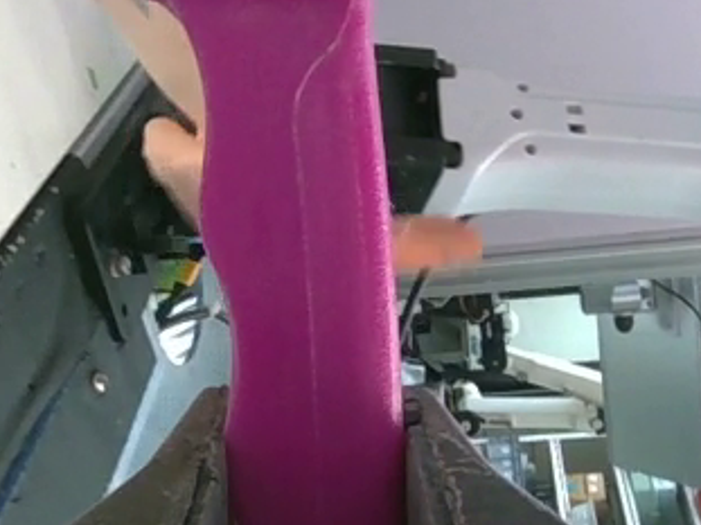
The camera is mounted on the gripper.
Is the scoop at <276, 84> or is pixel <140, 523> the farther one from the camera?
a. pixel <140, 523> b. the scoop at <276, 84>
Answer: b. the scoop at <276, 84>
Is pixel <424, 183> or is pixel <524, 217> the farther one from the camera?
a. pixel <424, 183> b. pixel <524, 217>
Answer: b. pixel <524, 217>
Is pixel <503, 91> or is pixel <327, 490> the farther one from the camera?
a. pixel <327, 490> b. pixel <503, 91>
Answer: b. pixel <503, 91>
How far does pixel <219, 481> lie from the point of view of this shot?
a. 21.6 cm b. 10.5 cm
Answer: b. 10.5 cm
Estimate the camera's range to pixel <393, 372>.
a. 6.6 cm b. 12.0 cm
Answer: b. 12.0 cm
Any idea how far pixel <327, 490> is from the scoop at <276, 84>?
a. 1.1 cm b. 4.8 cm c. 10.2 cm d. 2.3 cm
Answer: b. 4.8 cm
